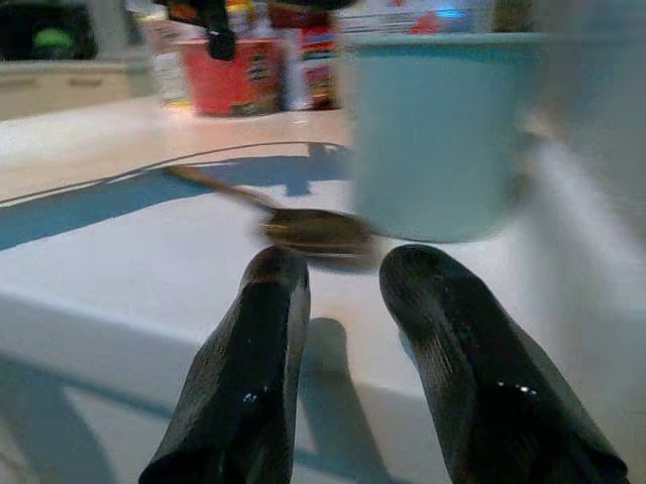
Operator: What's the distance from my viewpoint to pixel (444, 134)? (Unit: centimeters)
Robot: approx. 15.3 centimetres
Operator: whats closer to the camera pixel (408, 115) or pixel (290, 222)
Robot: pixel (408, 115)
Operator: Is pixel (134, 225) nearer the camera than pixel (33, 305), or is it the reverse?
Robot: pixel (33, 305)
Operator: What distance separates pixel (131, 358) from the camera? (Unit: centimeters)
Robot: approx. 13.2 centimetres
